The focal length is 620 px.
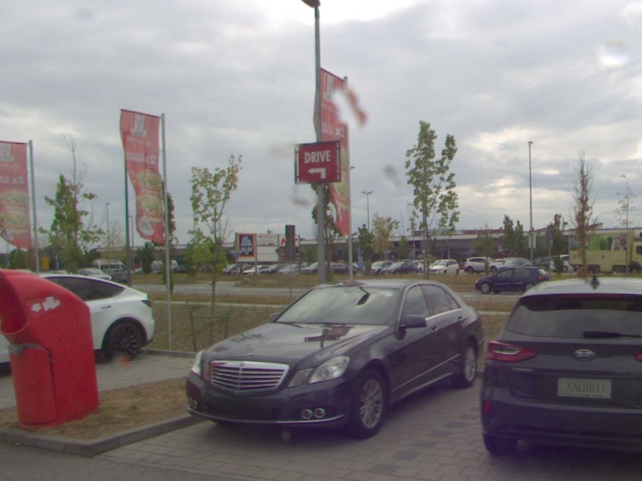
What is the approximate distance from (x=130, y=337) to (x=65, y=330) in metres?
5.94

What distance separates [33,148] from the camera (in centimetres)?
2635

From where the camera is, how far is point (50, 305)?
21.4 feet

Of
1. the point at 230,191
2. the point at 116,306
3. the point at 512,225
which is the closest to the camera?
the point at 116,306

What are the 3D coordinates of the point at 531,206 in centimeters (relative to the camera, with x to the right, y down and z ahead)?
(1702, -273, 4832)

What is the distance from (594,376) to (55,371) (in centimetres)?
507

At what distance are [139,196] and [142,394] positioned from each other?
13.2m

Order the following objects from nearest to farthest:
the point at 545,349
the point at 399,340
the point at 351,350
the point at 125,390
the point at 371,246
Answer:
the point at 545,349 < the point at 351,350 < the point at 399,340 < the point at 125,390 < the point at 371,246

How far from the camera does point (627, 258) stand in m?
37.6

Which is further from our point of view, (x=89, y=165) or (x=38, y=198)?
(x=38, y=198)

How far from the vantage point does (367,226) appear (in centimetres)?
5967

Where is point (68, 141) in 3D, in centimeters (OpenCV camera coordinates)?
(-831, -315, 2301)

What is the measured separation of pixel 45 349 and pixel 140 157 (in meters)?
15.2

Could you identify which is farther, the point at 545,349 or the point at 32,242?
the point at 32,242

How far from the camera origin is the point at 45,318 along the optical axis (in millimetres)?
6482

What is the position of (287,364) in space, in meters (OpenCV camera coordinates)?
(-0.27, 1.04, 5.47)

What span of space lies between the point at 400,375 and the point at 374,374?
0.73m

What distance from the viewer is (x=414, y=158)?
14.0 metres

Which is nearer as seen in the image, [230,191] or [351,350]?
[351,350]

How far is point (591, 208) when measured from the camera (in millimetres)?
20234

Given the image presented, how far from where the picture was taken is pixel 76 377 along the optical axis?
6.61 meters

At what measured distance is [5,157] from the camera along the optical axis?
85.4 feet

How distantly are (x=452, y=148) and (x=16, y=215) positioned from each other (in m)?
19.1
